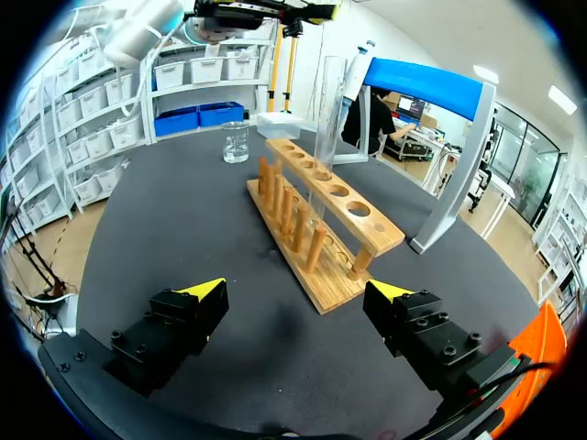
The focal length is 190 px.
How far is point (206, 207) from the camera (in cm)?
27.7
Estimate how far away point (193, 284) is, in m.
0.176
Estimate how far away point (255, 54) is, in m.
1.224
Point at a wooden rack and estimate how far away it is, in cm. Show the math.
Location: (333, 277)
Edges: (283, 253), (344, 182)
Size in the image = sqrt((344 - 283)**2 + (253 - 182)**2) = 94 px
Actual size ~ 10.1 cm
Distance = focal length * actual size / size in the image = 190 * 10.1 / 94 = 20.4 cm
